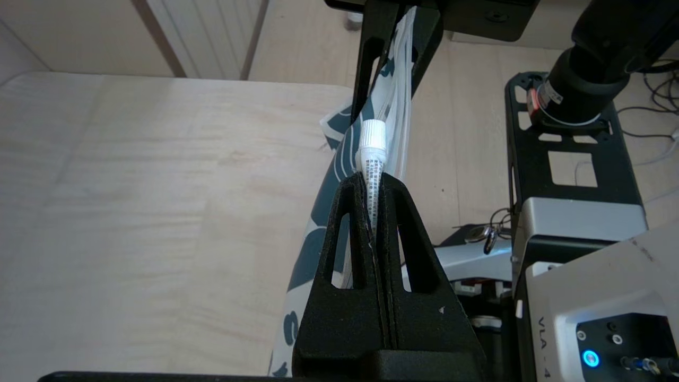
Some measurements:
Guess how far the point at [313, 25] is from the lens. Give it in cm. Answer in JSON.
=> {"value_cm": 145.1}
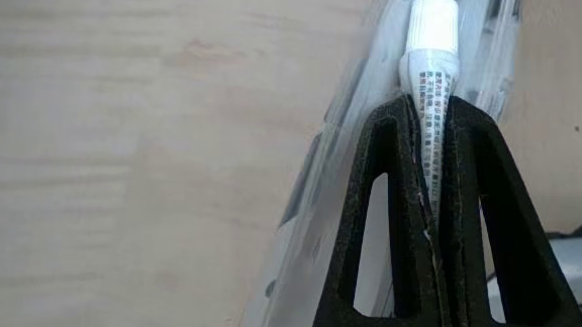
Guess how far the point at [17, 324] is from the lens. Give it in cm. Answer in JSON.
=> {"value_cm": 25.0}
